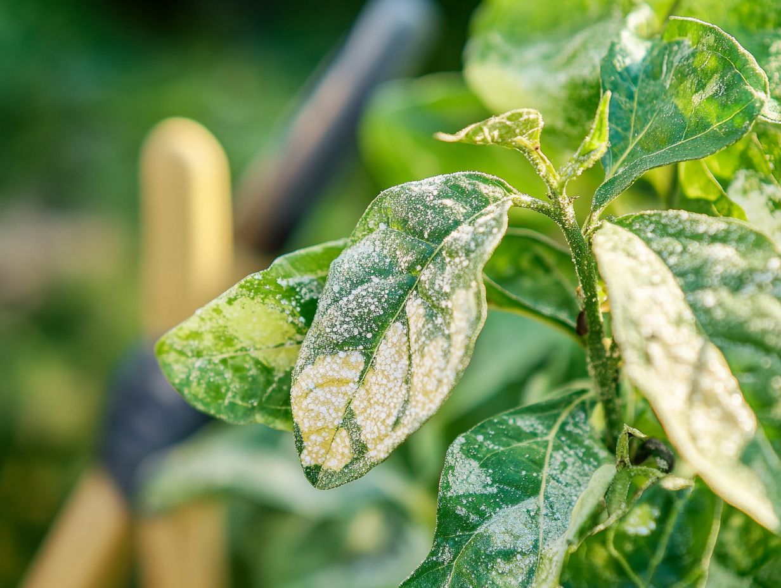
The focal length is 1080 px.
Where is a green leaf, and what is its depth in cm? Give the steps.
Position in the image: (396, 322)
Opposite edges: (314, 483), (473, 172)
Apparent size = sqrt((473 - 314)^2 + (483 - 172)^2) = 349 px
True size ≈ 6.2 cm
Depth = focal length * true size / apparent size = 1080 * 6.2 / 349 = 19.2 cm
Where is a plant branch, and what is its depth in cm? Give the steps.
Position in the image: (593, 320)
Opposite edges: (565, 194), (615, 447)
Apparent size = sqrt((615 - 565)^2 + (447 - 194)^2) = 258 px
True size ≈ 4.9 cm
Depth = focal length * true size / apparent size = 1080 * 4.9 / 258 = 20.5 cm
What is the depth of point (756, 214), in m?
0.216
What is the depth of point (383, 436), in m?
0.184
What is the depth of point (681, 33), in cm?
20.7
